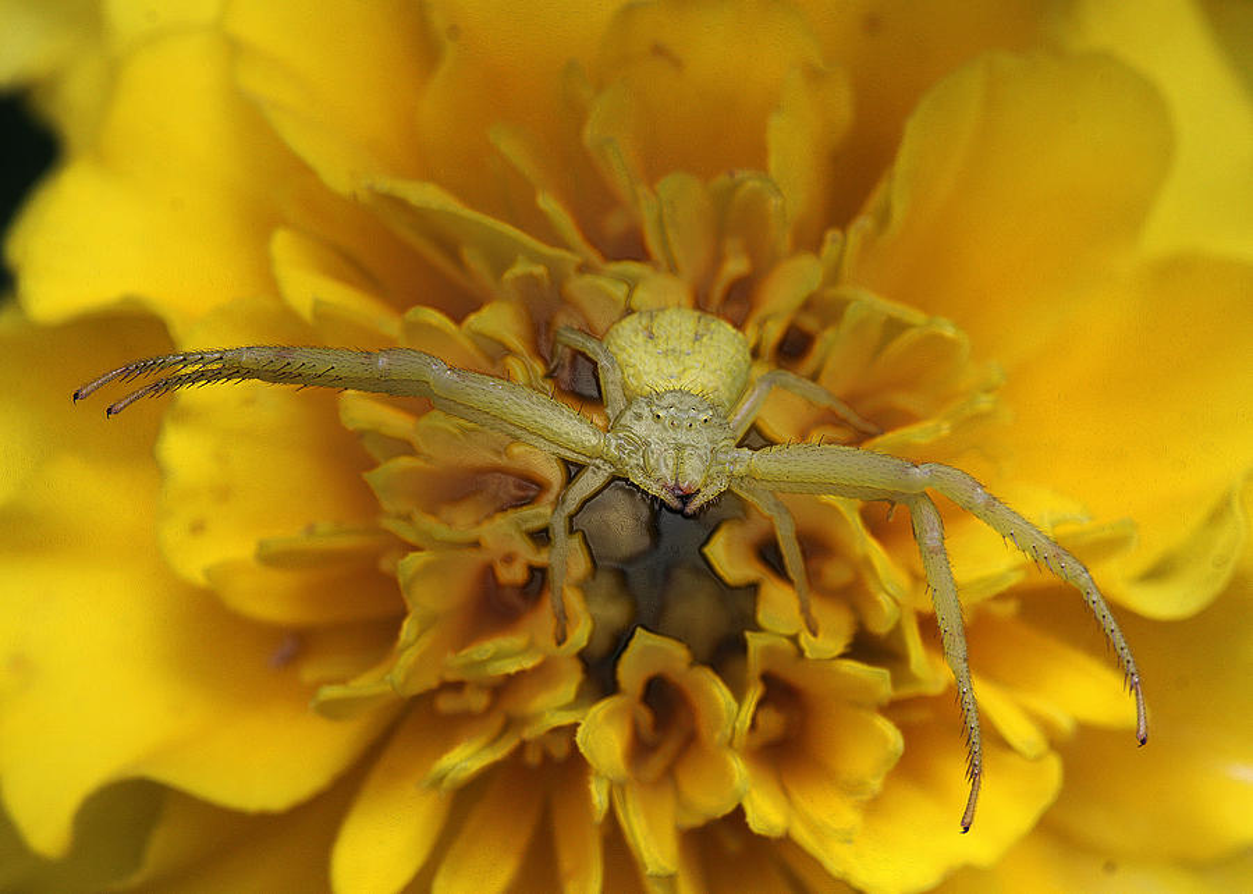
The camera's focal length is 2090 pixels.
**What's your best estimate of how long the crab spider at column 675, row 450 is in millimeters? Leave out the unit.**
22

